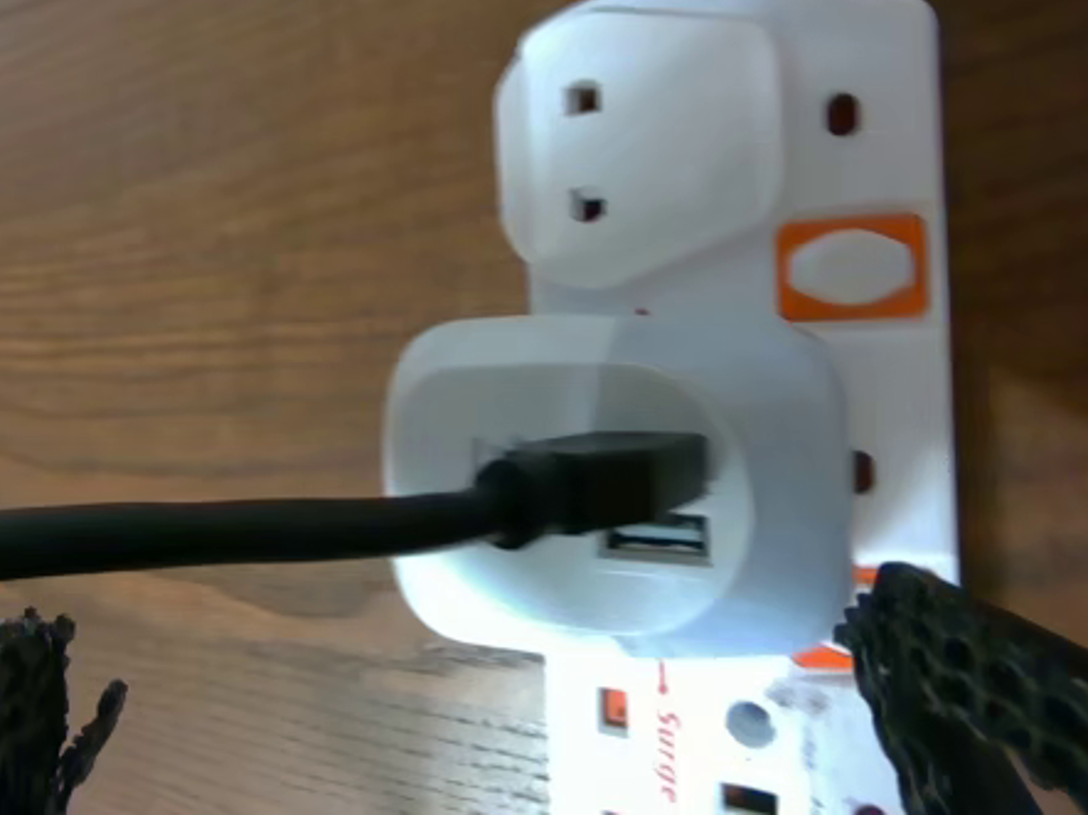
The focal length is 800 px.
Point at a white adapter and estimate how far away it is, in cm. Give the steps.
Pixel: (720, 104)
Edge pixels: (390, 406), (948, 386)
Size in the image = sqrt((948 - 390)**2 + (406 - 386)**2) = 558 px
Real size ~ 8.5 cm
Distance = focal length * real size / size in the image = 800 * 8.5 / 558 = 12.2 cm
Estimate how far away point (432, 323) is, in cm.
18.6
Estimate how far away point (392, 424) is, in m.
0.127
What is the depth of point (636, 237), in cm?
13.2
